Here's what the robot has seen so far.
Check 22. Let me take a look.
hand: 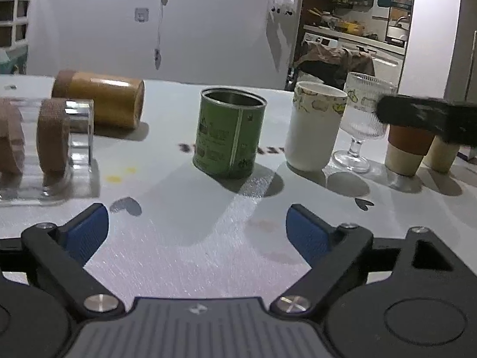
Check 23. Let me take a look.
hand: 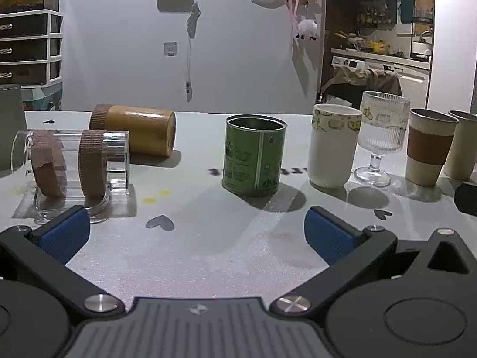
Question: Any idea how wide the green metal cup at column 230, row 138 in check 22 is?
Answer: 6.9 centimetres

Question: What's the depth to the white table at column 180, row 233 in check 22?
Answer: Roughly 25.9 centimetres.

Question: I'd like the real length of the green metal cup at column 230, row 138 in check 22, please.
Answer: Estimated 10.6 centimetres.

